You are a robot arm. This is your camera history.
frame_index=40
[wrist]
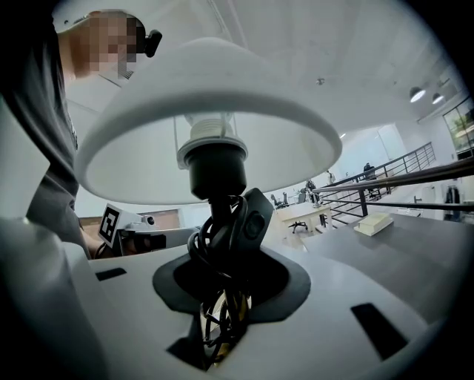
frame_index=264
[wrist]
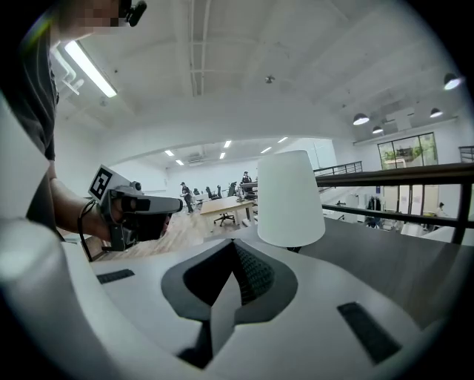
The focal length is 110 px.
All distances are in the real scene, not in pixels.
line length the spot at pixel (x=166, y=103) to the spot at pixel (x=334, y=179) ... 349.2 centimeters
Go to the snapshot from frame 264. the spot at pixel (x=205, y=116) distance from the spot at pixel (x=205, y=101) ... 41.0 centimeters
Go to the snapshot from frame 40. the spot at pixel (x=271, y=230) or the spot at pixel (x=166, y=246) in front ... The spot at pixel (x=166, y=246)
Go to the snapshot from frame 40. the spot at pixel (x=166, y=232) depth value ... 14.3 centimeters
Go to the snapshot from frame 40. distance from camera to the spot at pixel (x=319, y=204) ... 168.2 centimeters
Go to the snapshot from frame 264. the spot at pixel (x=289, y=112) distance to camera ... 296.9 centimeters
